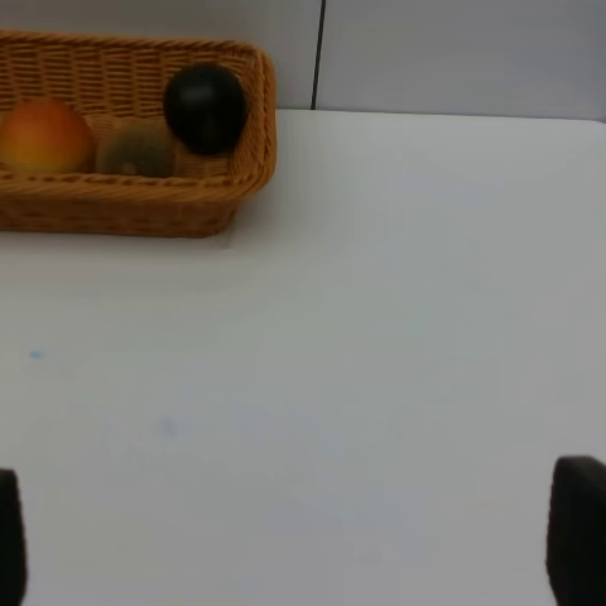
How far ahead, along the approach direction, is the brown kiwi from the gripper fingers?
Around 0.385 meters to go.
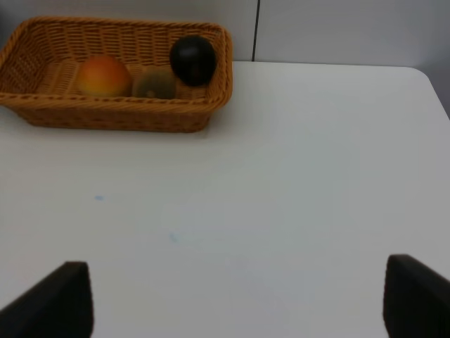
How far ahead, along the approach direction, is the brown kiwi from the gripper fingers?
Around 0.385 meters to go.
